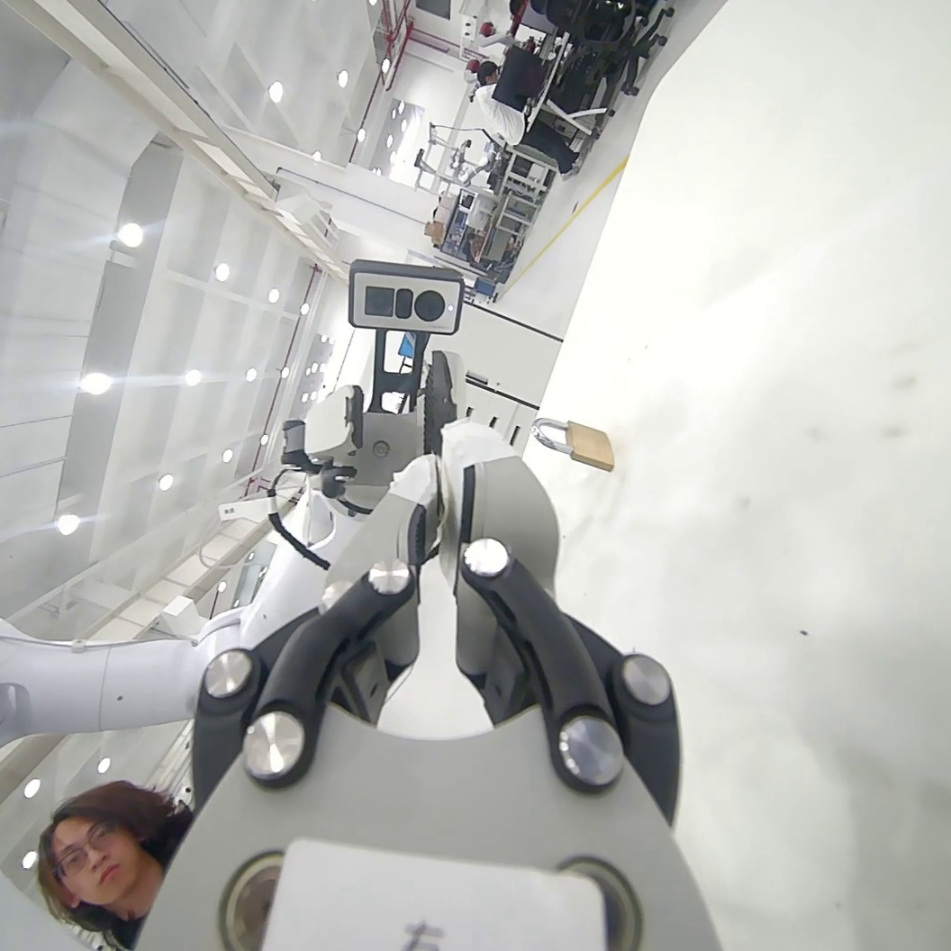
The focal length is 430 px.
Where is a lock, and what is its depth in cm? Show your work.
Position in the image: (585, 442)
Opposite edges: (532, 426), (613, 454)
Size in the image = √((613 − 532)² + (454 − 426)²) = 86 px
Actual size ≈ 6.5 cm
Distance = focal length × actual size ÷ size in the image = 430 × 6.5 ÷ 86 = 32.5 cm
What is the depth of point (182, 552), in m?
5.691
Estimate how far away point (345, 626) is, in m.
0.076
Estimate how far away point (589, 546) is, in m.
0.320
